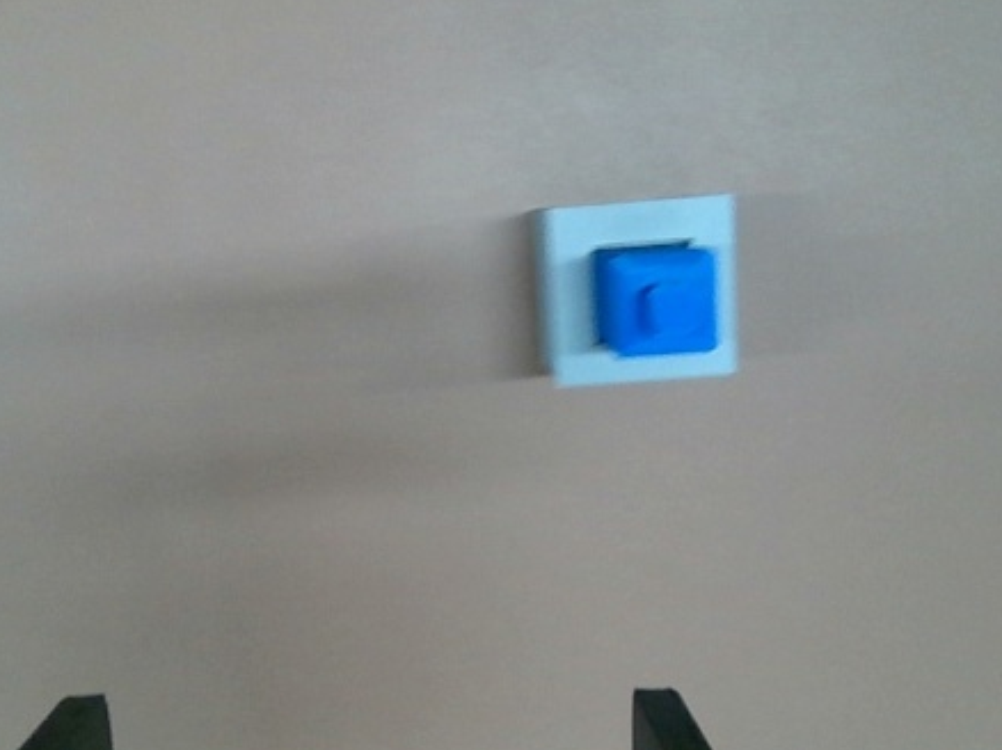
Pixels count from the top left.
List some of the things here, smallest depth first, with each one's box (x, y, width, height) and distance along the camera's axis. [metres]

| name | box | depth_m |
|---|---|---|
| blue plastic block | [593, 245, 125, 112] | 0.380 |
| light blue square block | [535, 194, 204, 192] | 0.440 |

